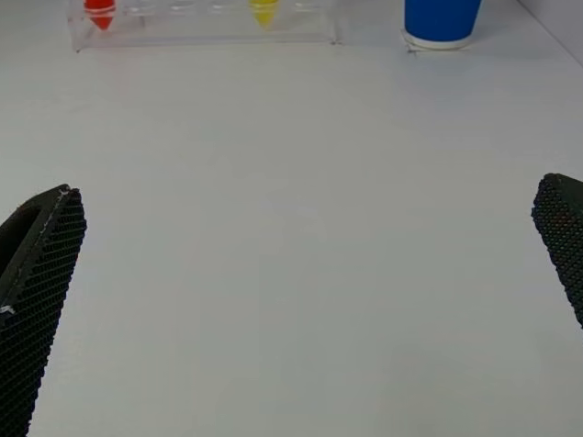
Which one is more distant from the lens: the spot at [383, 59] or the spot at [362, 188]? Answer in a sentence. The spot at [383, 59] is more distant.
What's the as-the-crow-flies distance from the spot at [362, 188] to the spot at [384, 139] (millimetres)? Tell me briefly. roughly 60 mm
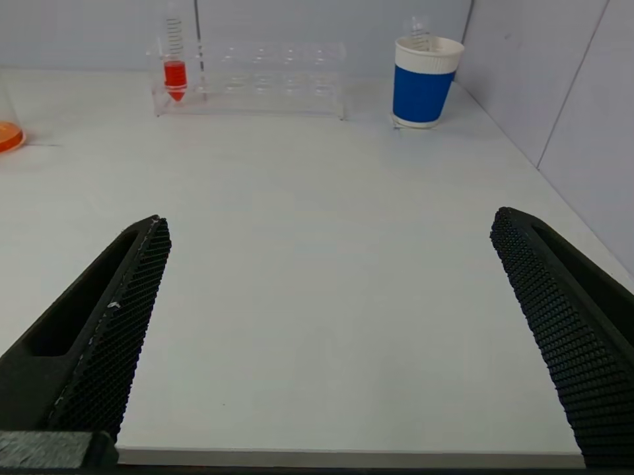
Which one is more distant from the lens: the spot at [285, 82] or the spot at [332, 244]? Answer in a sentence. The spot at [285, 82] is more distant.
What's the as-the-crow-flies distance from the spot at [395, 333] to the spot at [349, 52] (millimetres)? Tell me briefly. roughly 520 mm
